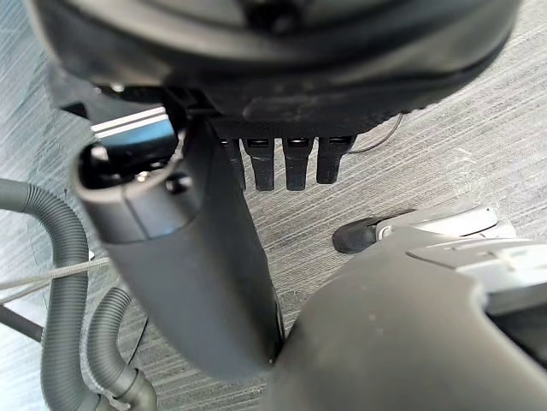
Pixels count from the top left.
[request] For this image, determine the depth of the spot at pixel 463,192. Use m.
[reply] About 0.536 meters.
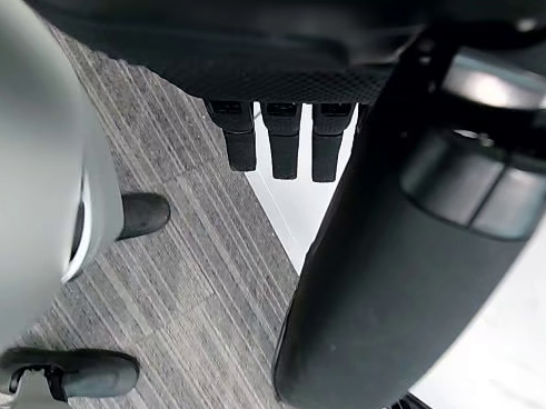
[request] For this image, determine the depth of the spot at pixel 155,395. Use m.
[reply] About 0.601 meters.
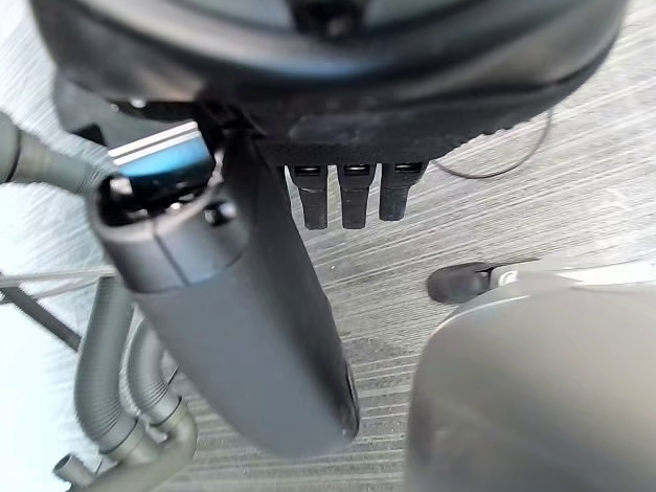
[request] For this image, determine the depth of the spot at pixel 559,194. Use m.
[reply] About 0.534 meters.
